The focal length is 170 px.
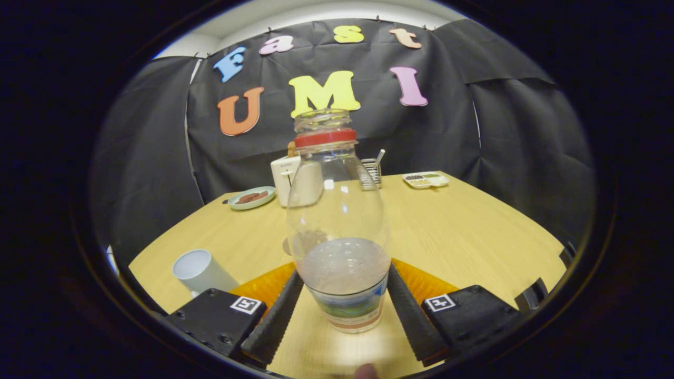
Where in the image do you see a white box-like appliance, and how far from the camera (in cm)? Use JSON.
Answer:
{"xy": [284, 186], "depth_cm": 49.6}

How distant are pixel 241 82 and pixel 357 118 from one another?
78.6cm

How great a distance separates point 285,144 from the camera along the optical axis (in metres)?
0.794

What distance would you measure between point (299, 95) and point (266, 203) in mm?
635

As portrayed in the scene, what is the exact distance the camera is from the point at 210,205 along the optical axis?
691 mm

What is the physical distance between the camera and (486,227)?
0.892 feet

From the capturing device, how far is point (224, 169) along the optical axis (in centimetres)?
84.7

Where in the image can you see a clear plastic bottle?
(339, 231)

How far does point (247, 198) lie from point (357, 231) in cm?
65.9

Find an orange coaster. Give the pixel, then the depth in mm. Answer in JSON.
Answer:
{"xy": [421, 281], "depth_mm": 98}

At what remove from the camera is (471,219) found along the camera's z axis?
1.029 ft

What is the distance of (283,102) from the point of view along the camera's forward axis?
28.74 inches

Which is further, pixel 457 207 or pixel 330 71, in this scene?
pixel 330 71

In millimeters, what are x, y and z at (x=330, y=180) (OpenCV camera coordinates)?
(-6, -9, 91)

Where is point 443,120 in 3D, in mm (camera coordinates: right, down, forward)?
(529, -458, 711)

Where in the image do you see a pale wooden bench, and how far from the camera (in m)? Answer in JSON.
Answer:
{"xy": [463, 231], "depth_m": 0.283}

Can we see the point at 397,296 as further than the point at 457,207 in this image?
No

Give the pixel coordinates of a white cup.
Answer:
[200,271]

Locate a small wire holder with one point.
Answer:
(371, 171)

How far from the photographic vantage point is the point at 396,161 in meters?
0.807

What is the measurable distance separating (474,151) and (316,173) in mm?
1051

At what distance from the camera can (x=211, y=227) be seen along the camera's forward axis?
0.456 metres

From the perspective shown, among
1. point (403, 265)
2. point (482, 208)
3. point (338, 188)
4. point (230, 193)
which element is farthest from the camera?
point (230, 193)
